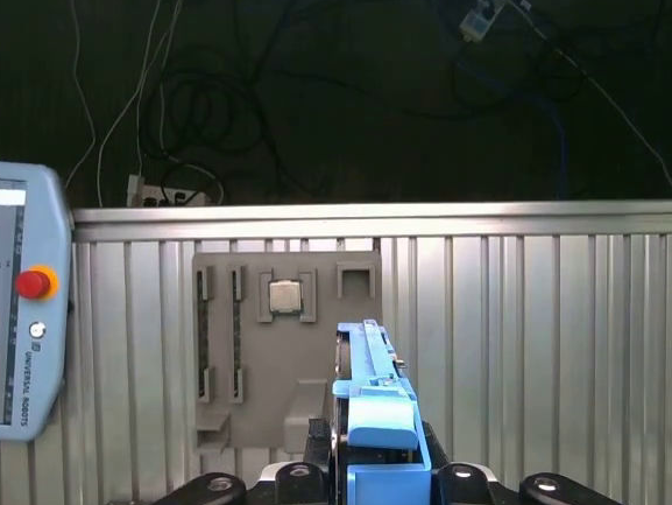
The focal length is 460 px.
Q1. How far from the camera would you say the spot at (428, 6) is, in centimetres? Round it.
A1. Approximately 132 centimetres

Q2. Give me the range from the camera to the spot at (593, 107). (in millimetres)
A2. Approximately 1322 millimetres

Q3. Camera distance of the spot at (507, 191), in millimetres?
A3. Approximately 1331 millimetres

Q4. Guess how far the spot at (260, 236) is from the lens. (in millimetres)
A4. Approximately 512 millimetres

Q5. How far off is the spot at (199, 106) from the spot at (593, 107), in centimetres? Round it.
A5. Approximately 114 centimetres

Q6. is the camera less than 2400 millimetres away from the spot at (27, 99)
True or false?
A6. True

